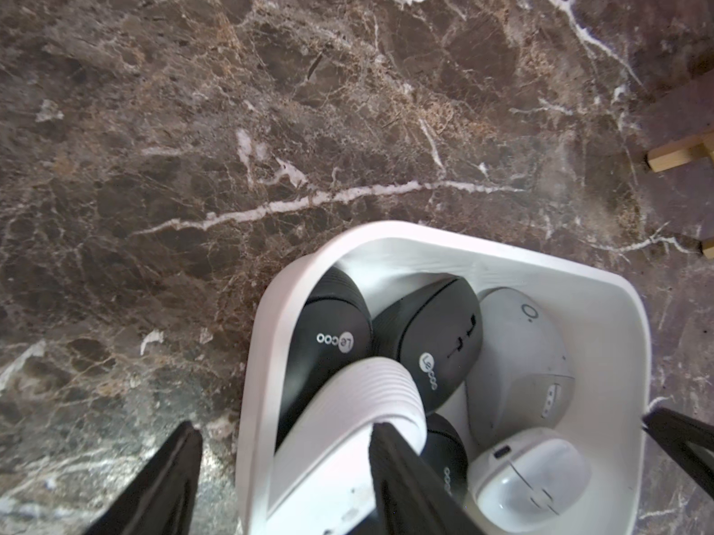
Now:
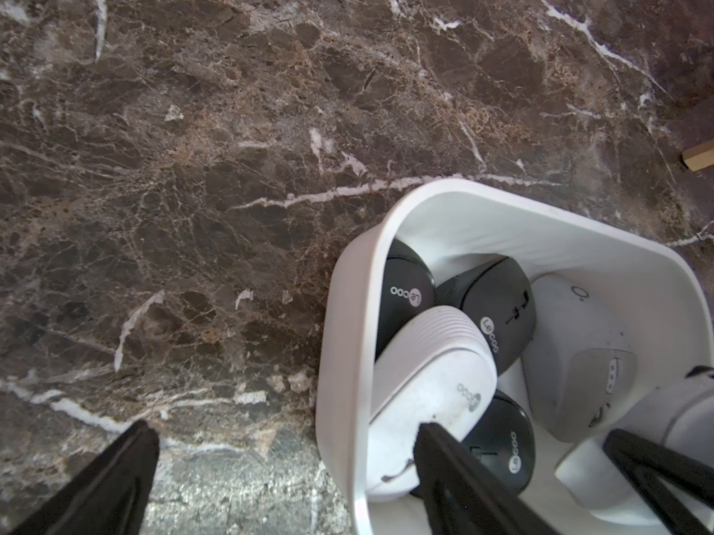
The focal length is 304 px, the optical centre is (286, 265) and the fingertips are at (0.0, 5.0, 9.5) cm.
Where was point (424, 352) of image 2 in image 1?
[344, 423]
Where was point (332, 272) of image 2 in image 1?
[258, 305]
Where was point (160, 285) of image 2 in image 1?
[39, 334]
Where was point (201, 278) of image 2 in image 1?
[94, 322]
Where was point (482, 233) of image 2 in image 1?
[429, 260]
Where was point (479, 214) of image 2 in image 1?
[423, 249]
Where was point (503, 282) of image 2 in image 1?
[449, 308]
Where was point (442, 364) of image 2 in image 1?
[363, 437]
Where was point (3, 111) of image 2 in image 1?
out of view
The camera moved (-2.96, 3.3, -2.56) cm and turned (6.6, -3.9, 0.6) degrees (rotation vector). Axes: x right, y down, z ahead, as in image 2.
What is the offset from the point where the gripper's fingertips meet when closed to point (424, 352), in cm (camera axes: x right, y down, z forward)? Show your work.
Same point in image 1: (344, 423)
Lens distortion: small
Without the rotation = (344, 423) rotated by (-6.6, 3.9, -0.6) degrees = (373, 473)
Shift in y = 473 - 352 = 121 px
Pixels from centre = 473 - 265 = 208 px
Depth = (focal length · move down - pixels from centre · move ahead) / shift = (304 · 3.3 - 208 · (-2.56)) / 121 = (1003.2 - (-532.48)) / 121 = 1535.68 / 121 = 12.7 cm
Right of the camera ≈ 5.8 cm
Down from the camera ≈ 3.4 cm
From the fingertips = (right, down, depth) - fingertips = (5.8, 3.4, 12.7) - (0.0, 5.0, 9.5) = (5.8, -1.6, 3.2) cm
If I closed now, would that point be between the fingertips? no
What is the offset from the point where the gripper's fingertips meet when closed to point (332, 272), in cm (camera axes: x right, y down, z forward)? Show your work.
Same point in image 1: (258, 305)
Lens distortion: small
Without the rotation = (258, 305) rotated by (-6.6, 3.9, -0.6) degrees = (279, 341)
Shift in y = 341 - 272 = 69 px
Pixels from centre = 341 - 265 = 76 px
Depth = (focal length · move down - pixels from centre · move ahead) / shift = (304 · 3.3 - 76 · (-2.56)) / 69 = (1003.2 - (-194.56)) / 69 = 1197.76 / 69 = 17.4 cm
Right of the camera = (x - centre x) · depth / focal length = (332 - 286) · 17.4 / 304 = 2.6 cm
Down from the camera = (y - centre y) · depth / focal length = (272 - 265) · 17.4 / 304 = 0.4 cm
From the fingertips = (right, down, depth) - fingertips = (2.6, 0.4, 17.4) - (0.0, 5.0, 9.5) = (2.6, -4.6, 7.9) cm
If I closed now, would that point be between the fingertips? no
